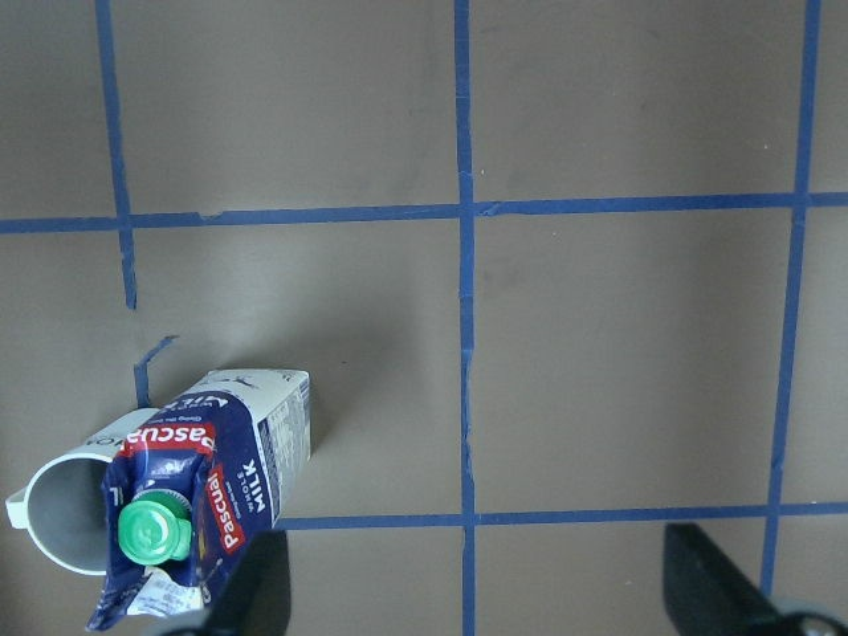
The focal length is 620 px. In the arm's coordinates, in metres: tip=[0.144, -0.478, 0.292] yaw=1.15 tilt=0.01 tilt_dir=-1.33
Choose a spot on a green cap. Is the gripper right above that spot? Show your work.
Green cap: pixel (154, 526)
Going straight down, the gripper lands at: (446, 350)
Error right in the image ≈ -0.134 m
Error up in the image ≈ -0.046 m
Image right, in the arm's axes = (cos(yaw), sin(yaw)) = (cos(1.15), sin(1.15)) = (0.408, 0.913)
Image up, in the arm's axes = (-sin(yaw), cos(yaw)) = (-0.913, 0.408)
Move = error right × image right + error up × image up = -0.134 × (0.408, 0.913) + (-0.046) × (-0.913, 0.408) = (-0.013, -0.141) m
New position = tip + move = (0.144, -0.478) + (-0.013, -0.141) = (0.131, -0.619) m
Distance to move = √((-0.013)² + (-0.141)²) = 0.142 m
Lined up (within 0.02 m)? 0.142 ≥ 0.02, so no
